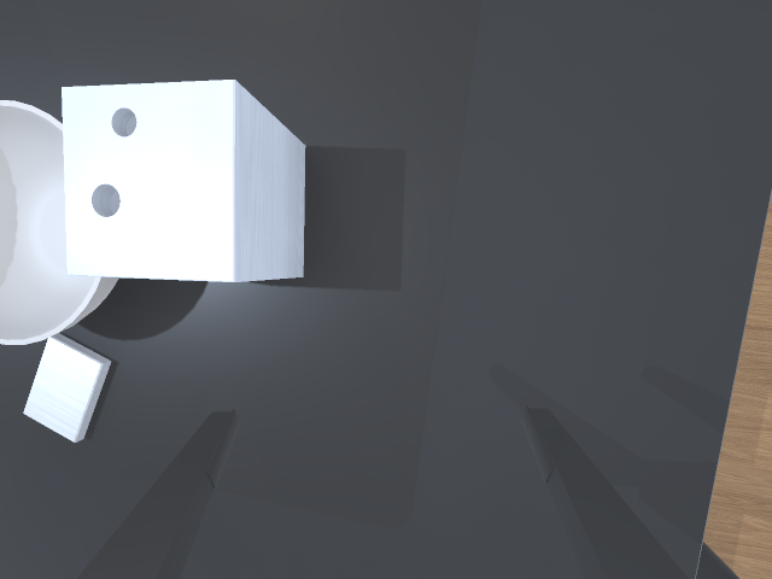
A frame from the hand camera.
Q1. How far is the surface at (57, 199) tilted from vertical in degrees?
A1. 89

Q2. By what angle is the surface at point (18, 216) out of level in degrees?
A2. 35

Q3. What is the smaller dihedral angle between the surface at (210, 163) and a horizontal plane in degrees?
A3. 0

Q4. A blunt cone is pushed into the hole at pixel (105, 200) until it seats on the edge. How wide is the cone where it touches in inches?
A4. 0.5

